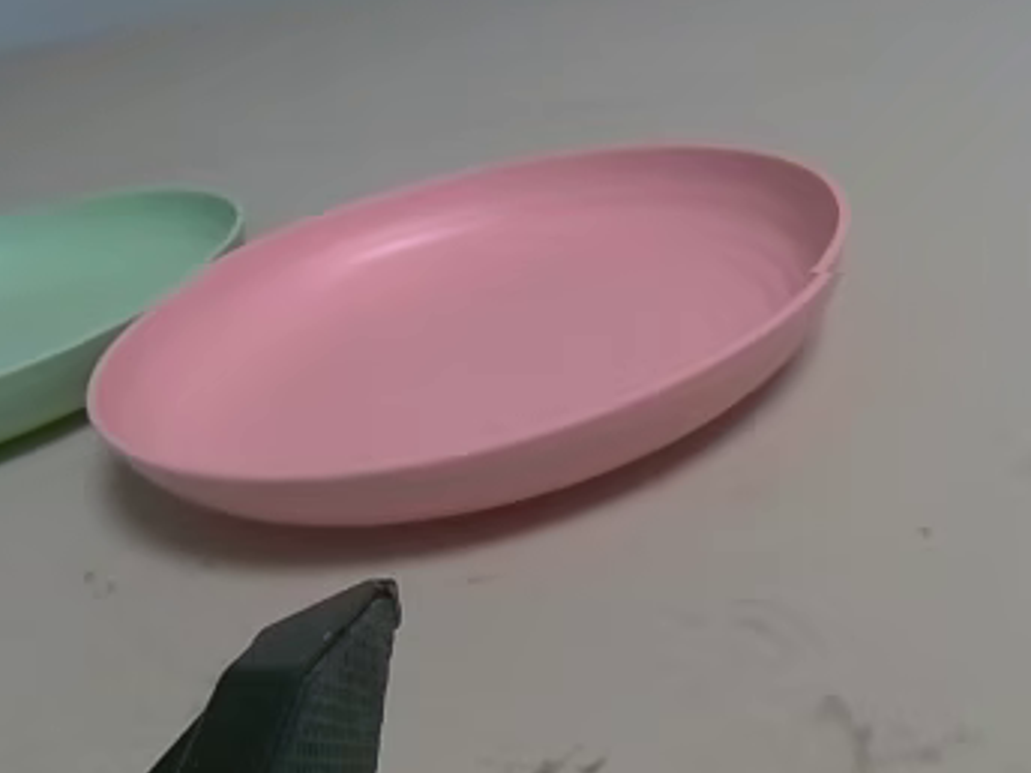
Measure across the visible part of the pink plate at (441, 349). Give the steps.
Real size: about 18.1 cm
Endpoints: (102, 434), (838, 250)
Size in the image = sqrt((838 - 102)^2 + (434 - 250)^2) = 759 px
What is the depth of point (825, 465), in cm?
25.3
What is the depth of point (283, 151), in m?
0.529
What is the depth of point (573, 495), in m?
0.260
